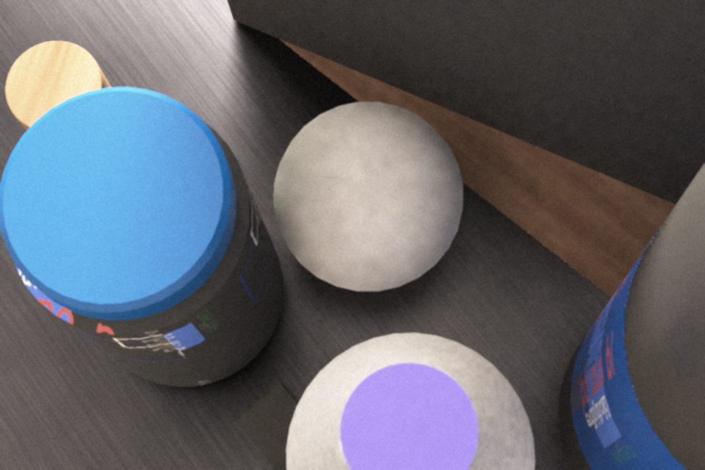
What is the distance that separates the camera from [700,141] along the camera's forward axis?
42.7cm

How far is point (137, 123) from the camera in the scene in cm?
37.1

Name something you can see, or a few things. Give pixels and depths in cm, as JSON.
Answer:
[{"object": "ball", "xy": [368, 196], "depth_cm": 42.9}]

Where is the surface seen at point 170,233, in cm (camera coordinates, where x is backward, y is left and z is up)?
(-36.2, 5.0, 0.1)

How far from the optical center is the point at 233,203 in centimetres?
37.2

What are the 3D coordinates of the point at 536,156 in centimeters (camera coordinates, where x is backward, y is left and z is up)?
(-49.8, -7.0, 3.0)

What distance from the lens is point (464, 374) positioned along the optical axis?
32.9 centimetres

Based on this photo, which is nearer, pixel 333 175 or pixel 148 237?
pixel 148 237

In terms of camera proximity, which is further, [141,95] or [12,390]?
[12,390]

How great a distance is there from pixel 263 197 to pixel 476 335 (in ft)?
0.315

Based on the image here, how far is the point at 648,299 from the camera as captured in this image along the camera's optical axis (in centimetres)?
29.0

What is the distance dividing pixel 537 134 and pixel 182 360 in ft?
0.519

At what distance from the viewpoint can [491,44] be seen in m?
0.429

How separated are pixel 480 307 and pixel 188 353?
0.394 ft

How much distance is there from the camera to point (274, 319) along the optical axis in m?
0.473

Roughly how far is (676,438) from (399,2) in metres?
0.188

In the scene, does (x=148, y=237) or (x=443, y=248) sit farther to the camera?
(x=443, y=248)

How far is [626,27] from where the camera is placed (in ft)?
1.233
